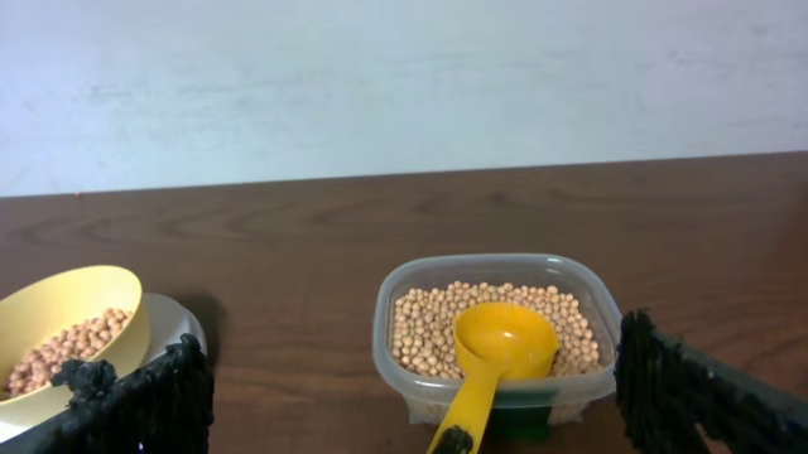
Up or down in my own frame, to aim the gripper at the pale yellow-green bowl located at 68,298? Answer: down
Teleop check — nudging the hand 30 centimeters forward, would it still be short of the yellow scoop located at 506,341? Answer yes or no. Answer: no
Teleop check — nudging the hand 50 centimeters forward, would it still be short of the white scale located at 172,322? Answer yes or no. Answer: no
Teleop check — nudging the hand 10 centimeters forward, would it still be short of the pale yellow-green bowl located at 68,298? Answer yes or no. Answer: yes
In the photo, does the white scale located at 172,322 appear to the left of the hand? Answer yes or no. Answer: yes
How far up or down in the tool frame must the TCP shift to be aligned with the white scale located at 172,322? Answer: 14.5 centimeters down
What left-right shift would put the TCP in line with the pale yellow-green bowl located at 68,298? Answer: 26.7 centimeters left
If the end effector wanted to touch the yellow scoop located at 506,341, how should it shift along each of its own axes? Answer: 7.4 centimeters right, then 12.2 centimeters down, then 15.5 centimeters forward
